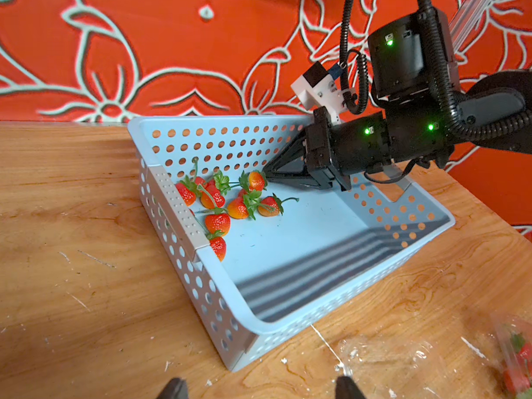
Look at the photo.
fingertip-to-light blue basket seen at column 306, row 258 lateral offset ... right by 5.3 cm
remaining TCP advance to the light blue basket ... 21.5 cm
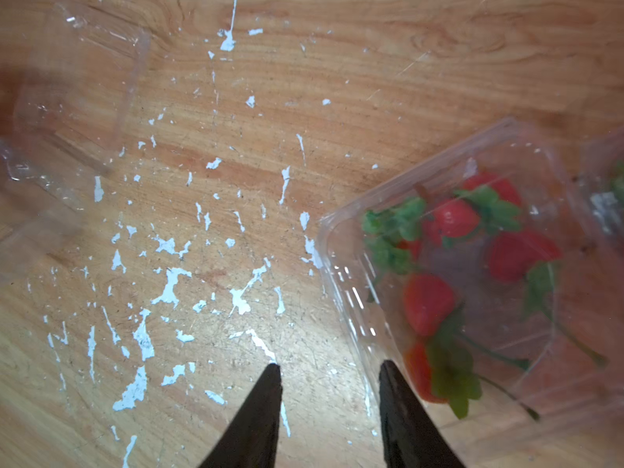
fingertip-to-red strawberry seen at column 517, row 250 lateral offset ... right by 8.8 cm
remaining TCP advance to the red strawberry seen at column 517, row 250 ... 4.7 cm
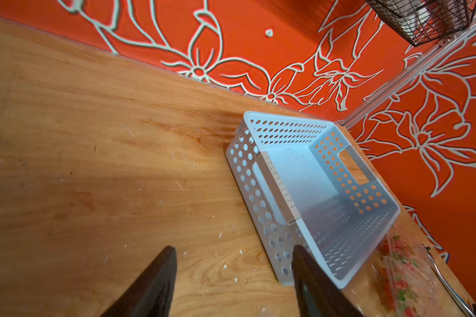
fingertip-to-container seen at column 311, row 207 lateral offset ... right by 14.3 cm
remaining TCP advance to the container seen at column 311, row 207 ... 19.0 cm
